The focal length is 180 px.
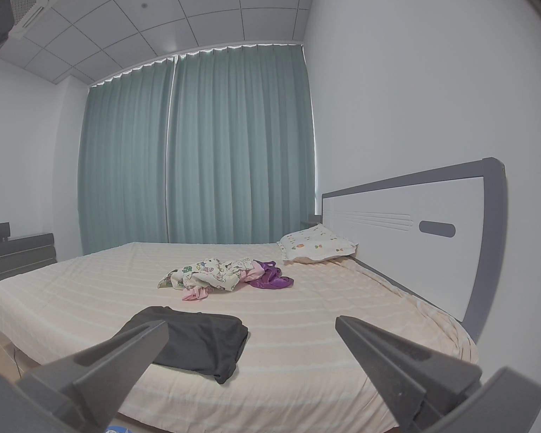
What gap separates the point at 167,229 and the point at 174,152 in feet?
3.030

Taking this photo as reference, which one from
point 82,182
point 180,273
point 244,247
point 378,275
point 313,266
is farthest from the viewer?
point 82,182

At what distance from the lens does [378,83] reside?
2.434 ft

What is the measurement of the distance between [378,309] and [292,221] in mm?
1572

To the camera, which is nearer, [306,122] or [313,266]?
[313,266]

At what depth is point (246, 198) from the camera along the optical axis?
1997 millimetres

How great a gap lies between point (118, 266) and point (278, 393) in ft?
3.643

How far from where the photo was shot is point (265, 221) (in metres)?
2.024

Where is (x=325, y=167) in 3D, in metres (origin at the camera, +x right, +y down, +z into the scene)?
(0.516, -0.449, 1.663)

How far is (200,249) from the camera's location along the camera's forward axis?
1.436 meters

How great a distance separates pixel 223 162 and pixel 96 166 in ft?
6.166

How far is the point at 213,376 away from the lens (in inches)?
10.33

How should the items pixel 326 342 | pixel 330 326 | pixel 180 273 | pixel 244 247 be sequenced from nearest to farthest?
1. pixel 326 342
2. pixel 330 326
3. pixel 180 273
4. pixel 244 247

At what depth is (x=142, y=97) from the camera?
6.040 ft

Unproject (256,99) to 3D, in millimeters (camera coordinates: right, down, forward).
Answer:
(-135, -1361, 1946)

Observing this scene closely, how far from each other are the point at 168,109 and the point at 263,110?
116.4cm

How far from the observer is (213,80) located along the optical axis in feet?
6.269

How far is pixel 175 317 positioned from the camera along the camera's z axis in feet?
1.349

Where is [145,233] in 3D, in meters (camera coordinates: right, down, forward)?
(-1.531, 0.195, 1.935)

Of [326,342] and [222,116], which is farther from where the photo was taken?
[222,116]

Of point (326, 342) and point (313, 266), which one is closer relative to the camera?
point (326, 342)

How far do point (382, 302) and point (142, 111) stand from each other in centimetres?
293.8

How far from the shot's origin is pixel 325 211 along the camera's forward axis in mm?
1613
